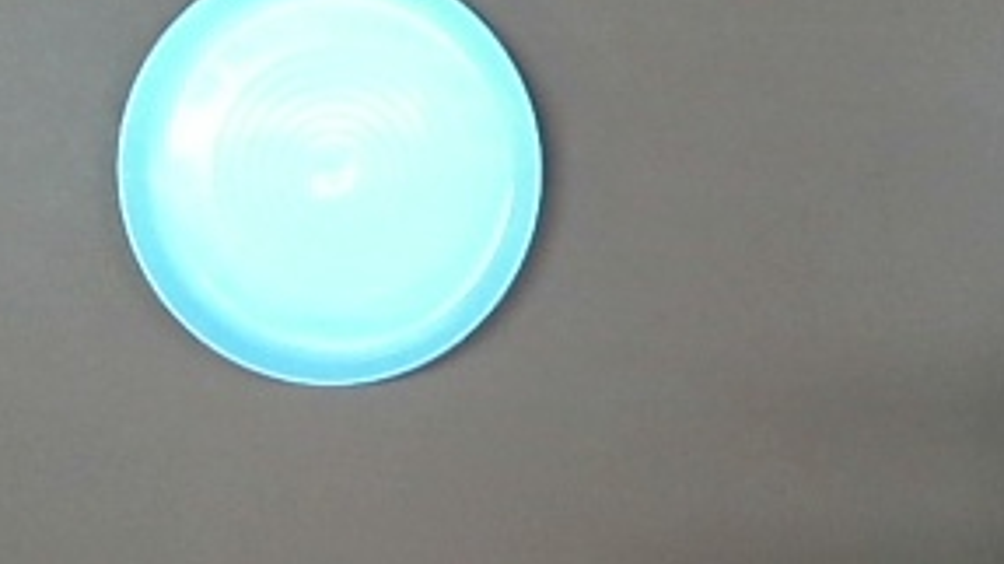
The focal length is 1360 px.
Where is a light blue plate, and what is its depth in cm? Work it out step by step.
Pixel: (330, 159)
Endpoints: (120, 169), (540, 169)
Apparent span = 540 - 120 = 420 px
Actual span ≈ 18.5 cm
Depth = focal length · actual span / apparent span = 1360 · 18.5 / 420 = 59.9 cm
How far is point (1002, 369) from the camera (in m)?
0.607
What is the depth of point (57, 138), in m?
0.609
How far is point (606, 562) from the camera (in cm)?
62.1
